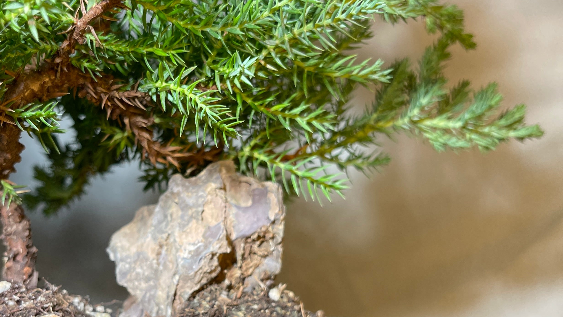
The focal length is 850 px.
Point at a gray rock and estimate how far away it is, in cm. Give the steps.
Pixel: (198, 240)
Endpoints: (118, 283), (281, 195)
Span in pixels = sqrt((281 - 118)^2 + (283 - 195)^2) = 185 px
Actual span ≈ 5.3 cm
Distance from the camera = focal length * actual span / span in pixels = 850 * 5.3 / 185 = 24.4 cm
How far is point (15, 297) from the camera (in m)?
0.224
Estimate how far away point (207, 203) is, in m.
0.241
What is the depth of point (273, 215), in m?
0.246
